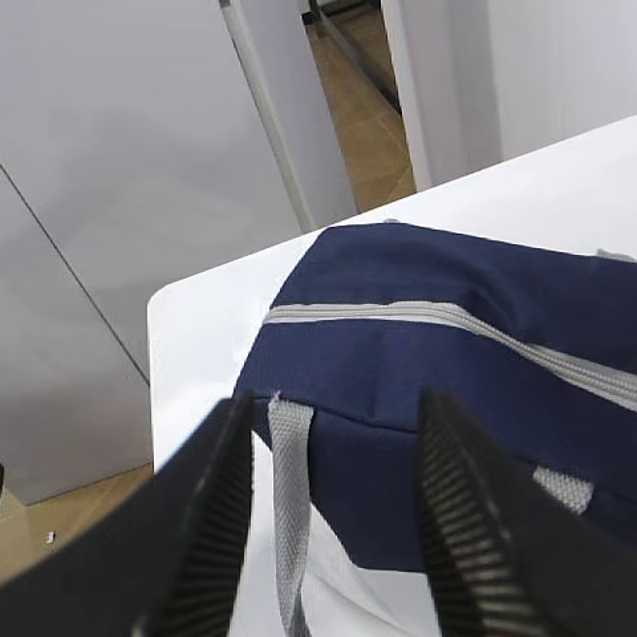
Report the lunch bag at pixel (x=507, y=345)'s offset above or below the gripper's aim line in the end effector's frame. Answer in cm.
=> Move 5.7 cm down.
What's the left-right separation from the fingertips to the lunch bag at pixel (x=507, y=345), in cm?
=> 7.5 cm right, roughly.
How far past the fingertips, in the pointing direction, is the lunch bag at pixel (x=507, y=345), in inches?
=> About 5.2 in.
